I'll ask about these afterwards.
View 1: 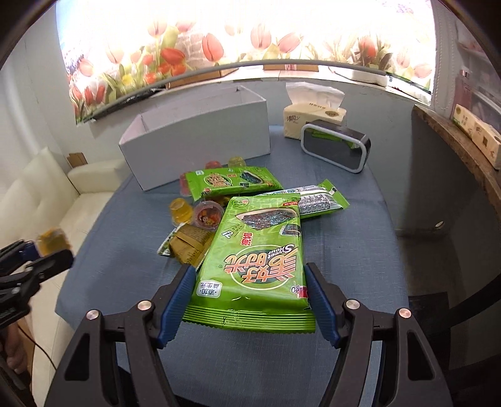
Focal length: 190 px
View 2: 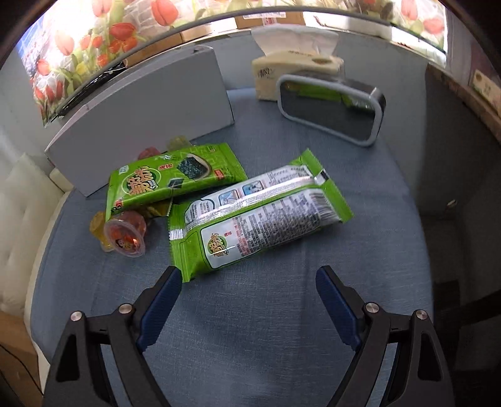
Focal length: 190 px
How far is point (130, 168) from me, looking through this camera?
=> About 0.181 metres.
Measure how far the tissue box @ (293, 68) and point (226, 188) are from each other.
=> I'd say 0.209 metres.
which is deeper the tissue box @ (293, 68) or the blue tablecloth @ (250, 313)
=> The tissue box, I'd say.
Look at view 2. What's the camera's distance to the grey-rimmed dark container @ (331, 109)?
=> I'd say 0.183 metres.
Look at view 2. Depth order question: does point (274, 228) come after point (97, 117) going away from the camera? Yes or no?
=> No
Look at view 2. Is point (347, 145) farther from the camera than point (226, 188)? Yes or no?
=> Yes
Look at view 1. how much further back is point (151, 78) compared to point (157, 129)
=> Point (151, 78) is farther by 0.178 metres.
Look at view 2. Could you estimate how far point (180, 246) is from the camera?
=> 0.156 metres, roughly.
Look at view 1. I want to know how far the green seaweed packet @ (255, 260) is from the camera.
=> Around 0.119 metres.
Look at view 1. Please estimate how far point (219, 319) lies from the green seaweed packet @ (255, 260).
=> It's about 0.043 metres.
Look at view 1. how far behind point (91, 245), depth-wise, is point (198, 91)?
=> by 0.245 metres
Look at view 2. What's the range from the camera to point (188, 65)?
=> It's about 0.168 metres away.
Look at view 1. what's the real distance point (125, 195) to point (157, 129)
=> That's roughly 0.177 metres.
